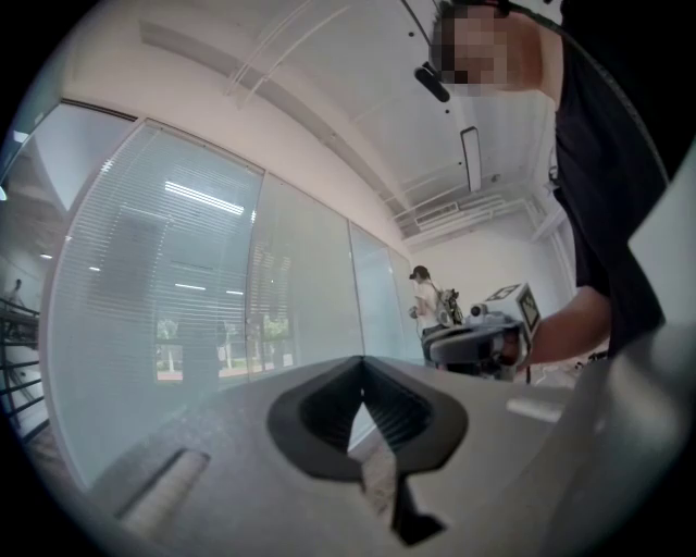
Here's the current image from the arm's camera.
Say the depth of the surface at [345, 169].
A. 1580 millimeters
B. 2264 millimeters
B
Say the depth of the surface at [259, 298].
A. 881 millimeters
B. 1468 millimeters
A
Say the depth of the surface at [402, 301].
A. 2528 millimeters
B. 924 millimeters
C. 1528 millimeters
A
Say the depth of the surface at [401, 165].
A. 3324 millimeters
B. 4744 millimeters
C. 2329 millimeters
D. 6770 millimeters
C
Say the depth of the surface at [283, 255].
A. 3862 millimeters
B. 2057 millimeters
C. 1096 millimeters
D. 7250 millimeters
C
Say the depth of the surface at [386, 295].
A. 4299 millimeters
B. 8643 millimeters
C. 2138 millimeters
C
